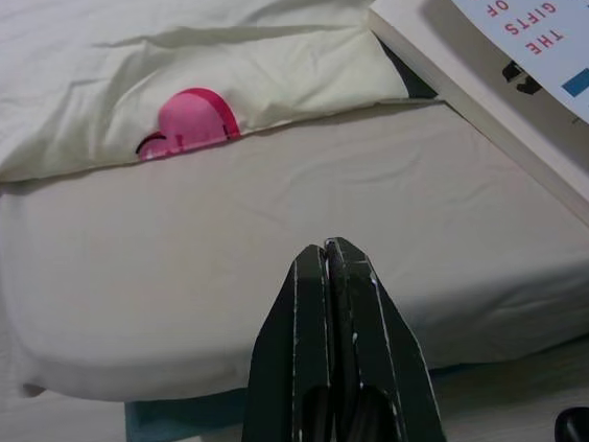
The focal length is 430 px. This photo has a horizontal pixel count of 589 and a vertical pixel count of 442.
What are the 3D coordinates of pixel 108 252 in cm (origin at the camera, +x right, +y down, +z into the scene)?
(-11.4, 2.0, 26.5)

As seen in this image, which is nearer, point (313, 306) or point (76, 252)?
point (313, 306)

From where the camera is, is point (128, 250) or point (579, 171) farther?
point (128, 250)

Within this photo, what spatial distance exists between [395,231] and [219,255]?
0.337 ft

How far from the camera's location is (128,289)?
256 mm

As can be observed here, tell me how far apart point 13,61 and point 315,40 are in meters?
0.196

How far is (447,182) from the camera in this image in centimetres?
25.1

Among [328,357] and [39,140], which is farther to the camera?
[39,140]

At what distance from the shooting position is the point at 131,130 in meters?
0.271

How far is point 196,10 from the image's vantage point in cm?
26.4

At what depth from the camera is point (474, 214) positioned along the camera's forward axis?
242 millimetres

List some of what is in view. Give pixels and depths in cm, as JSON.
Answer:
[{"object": "bare sheet", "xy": [219, 276], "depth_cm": 25.0}]

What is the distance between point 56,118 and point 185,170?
8.4 cm

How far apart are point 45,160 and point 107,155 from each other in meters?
0.040

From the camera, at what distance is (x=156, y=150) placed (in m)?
0.279

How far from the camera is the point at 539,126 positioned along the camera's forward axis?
23.4cm

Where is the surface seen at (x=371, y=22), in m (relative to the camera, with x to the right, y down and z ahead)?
(0.050, -0.128, 0.274)

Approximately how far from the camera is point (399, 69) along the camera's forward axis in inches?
10.60
